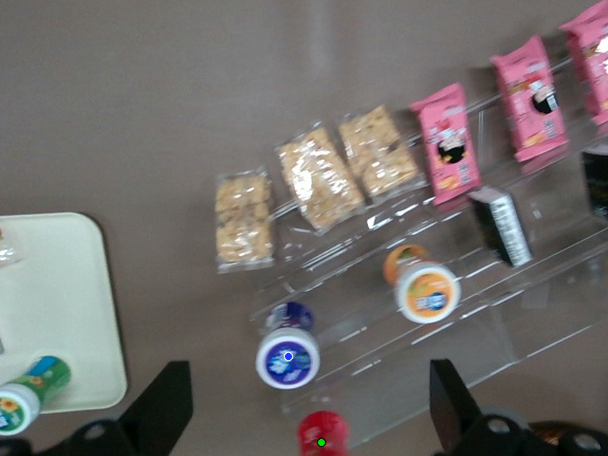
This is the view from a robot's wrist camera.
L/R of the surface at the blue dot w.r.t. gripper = left
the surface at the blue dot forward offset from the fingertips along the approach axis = 20 centimeters
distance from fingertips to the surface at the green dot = 26 centimeters
